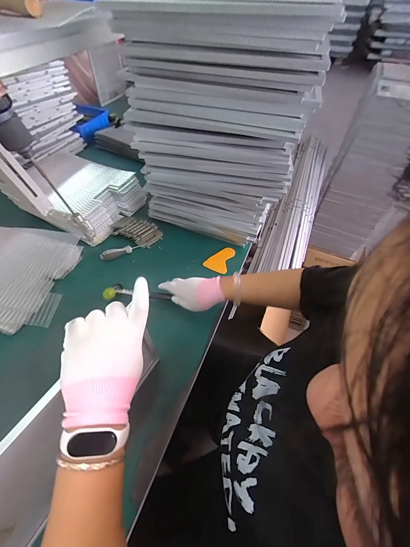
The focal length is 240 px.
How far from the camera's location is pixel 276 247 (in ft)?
3.330

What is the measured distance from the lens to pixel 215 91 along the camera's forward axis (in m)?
0.423

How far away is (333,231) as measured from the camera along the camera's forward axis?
1.548 m

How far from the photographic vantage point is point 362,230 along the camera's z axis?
146.8cm

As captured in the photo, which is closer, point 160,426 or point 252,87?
point 252,87

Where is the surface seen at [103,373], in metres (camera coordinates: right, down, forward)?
(-0.111, 0.109, 0.261)

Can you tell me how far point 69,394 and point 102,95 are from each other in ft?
5.408

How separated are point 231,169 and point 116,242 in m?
0.404

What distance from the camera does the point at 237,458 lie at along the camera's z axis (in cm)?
28.0

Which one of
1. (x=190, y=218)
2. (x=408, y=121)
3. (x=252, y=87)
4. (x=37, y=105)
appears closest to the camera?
(x=252, y=87)

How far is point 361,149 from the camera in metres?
1.143

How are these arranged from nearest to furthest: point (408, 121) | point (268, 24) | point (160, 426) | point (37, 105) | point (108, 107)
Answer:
point (268, 24), point (160, 426), point (37, 105), point (408, 121), point (108, 107)

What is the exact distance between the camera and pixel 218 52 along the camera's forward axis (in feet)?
1.254

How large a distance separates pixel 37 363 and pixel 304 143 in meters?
1.534

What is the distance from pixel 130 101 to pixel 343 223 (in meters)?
1.429

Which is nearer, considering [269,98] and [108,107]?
[269,98]

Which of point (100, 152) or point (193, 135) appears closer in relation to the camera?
point (193, 135)

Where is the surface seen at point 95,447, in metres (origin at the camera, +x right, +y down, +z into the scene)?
(-0.106, 0.168, 0.232)

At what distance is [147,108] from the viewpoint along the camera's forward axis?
0.476 metres

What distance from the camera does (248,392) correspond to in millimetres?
342

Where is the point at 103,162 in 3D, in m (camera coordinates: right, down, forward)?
(-0.459, -0.500, 1.080)

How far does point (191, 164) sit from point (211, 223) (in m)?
0.186

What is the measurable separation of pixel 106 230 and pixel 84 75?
1319mm
